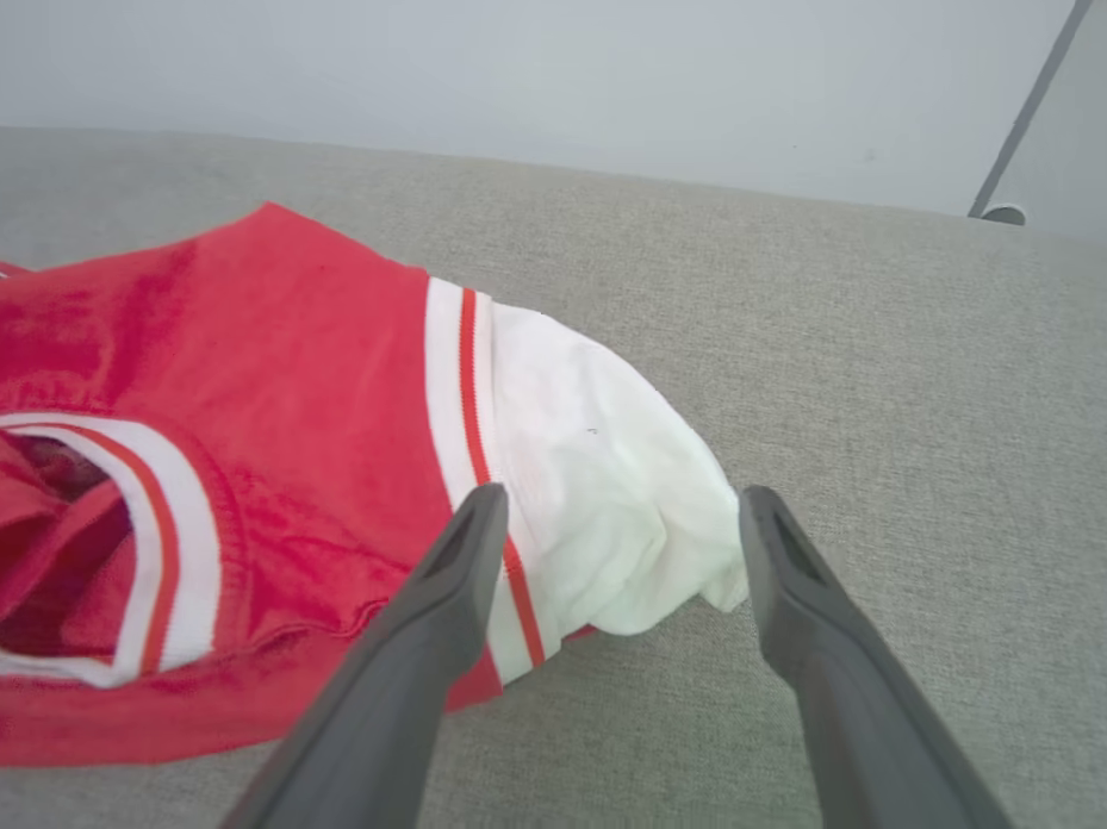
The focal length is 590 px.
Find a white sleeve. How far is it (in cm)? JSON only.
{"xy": [592, 496], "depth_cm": 14.0}
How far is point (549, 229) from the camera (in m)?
0.308
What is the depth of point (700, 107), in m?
0.483
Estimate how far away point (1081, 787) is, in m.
0.160
